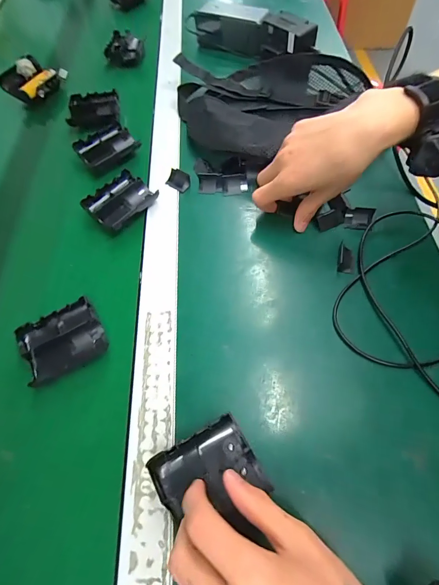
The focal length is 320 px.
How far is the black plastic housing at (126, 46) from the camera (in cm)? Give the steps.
Edges: (104, 50), (144, 50)
Real size ≈ 7.7 cm
Apparent size = 144 - 104 = 40 px
Depth = focal length × real size / apparent size = 320 × 7.7 / 40 = 61.6 cm
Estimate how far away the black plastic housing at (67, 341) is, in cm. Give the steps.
Edges: (24, 359), (101, 322)
Real size ≈ 8.7 cm
Apparent size = √((101 - 24)² + (359 - 322)²) = 85 px
Depth = focal length × real size / apparent size = 320 × 8.7 / 85 = 32.8 cm
